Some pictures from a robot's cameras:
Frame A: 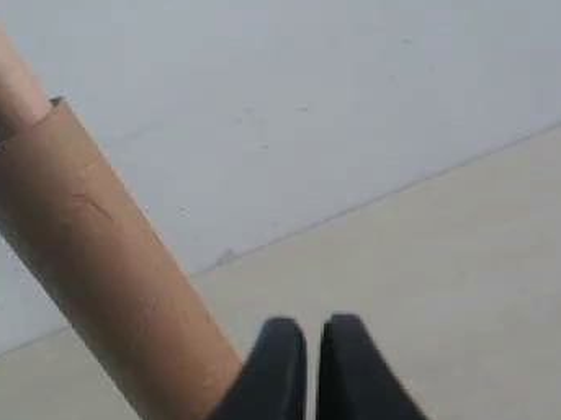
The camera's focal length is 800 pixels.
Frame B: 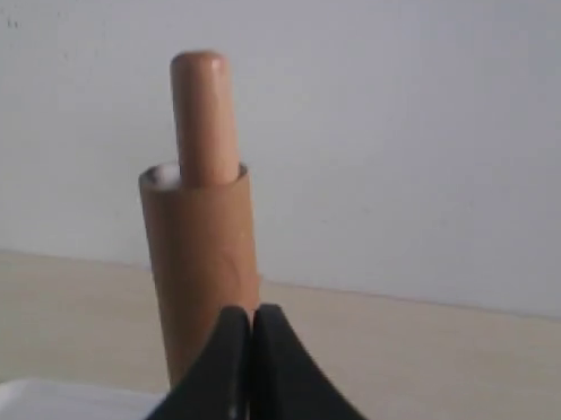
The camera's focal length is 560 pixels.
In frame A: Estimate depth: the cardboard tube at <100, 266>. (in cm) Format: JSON {"estimate_cm": 31.6}
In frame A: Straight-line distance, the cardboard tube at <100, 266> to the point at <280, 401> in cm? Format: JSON {"estimate_cm": 23.5}
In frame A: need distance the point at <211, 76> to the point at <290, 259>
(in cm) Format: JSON {"estimate_cm": 17.2}
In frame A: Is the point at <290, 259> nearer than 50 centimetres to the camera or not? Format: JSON {"estimate": false}
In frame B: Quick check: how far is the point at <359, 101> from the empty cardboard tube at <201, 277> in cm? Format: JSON {"estimate_cm": 38.1}
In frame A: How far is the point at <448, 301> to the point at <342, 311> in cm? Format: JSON {"estimate_cm": 8.7}
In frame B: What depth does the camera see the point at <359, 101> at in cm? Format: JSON {"estimate_cm": 57.0}
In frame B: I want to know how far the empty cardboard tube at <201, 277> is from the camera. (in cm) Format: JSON {"estimate_cm": 23.4}
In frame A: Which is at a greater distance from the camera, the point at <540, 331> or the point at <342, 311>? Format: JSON {"estimate": "point at <342, 311>"}
